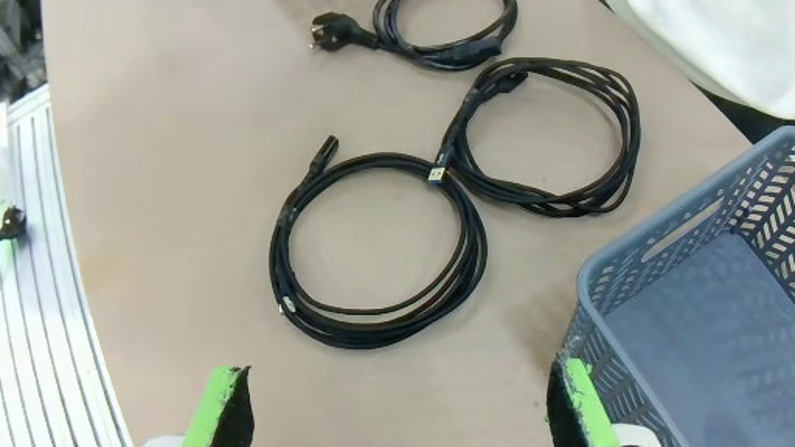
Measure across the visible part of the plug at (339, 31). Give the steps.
Physical size ≈ 5.6 cm
Edge pixels: (312, 31), (368, 31)
Apparent size = 368 - 312 = 56 px
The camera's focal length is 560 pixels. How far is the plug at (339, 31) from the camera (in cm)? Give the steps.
Depth = focal length × physical size / apparent size = 560 × 5.6 / 56 = 56.0 cm
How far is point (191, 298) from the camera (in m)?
0.43
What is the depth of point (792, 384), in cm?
34.9
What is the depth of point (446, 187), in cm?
44.7
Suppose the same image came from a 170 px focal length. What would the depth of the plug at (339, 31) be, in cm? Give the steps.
Depth = focal length × physical size / apparent size = 170 × 5.6 / 56 = 17.0 cm
